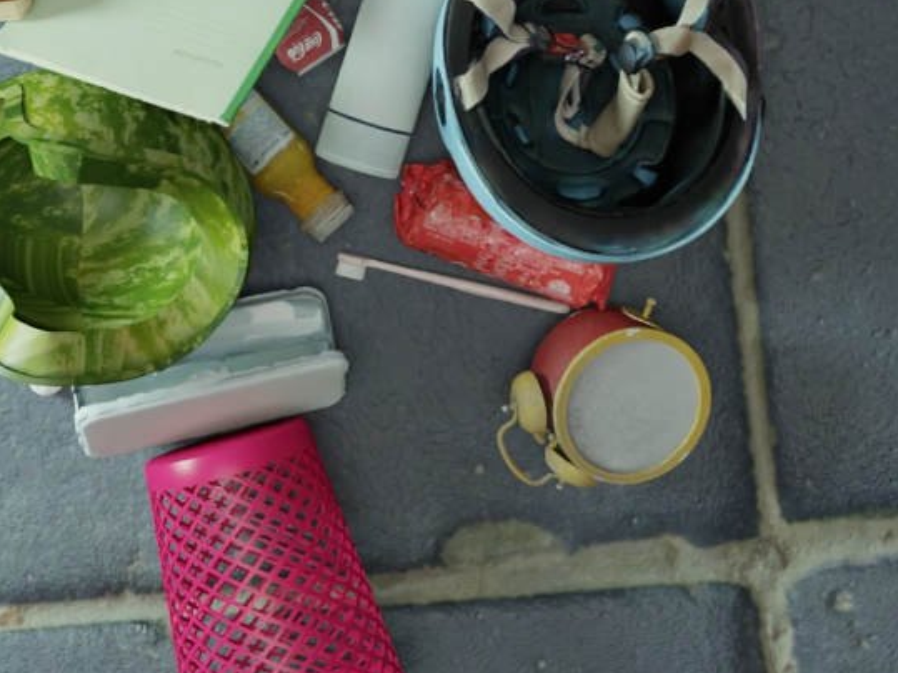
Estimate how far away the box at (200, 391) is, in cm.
113.6
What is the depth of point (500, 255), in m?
1.087
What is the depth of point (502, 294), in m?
1.162
